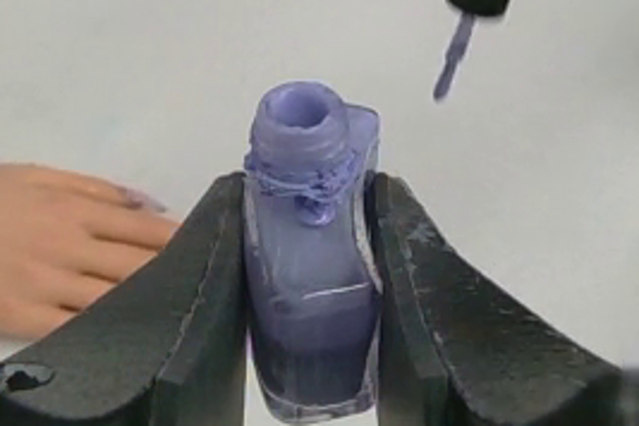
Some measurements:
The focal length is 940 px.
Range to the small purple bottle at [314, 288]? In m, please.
That's 0.115 meters.
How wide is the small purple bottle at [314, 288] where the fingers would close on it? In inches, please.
Just about 0.6 inches.
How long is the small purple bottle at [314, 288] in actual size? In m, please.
Probably 0.046 meters.
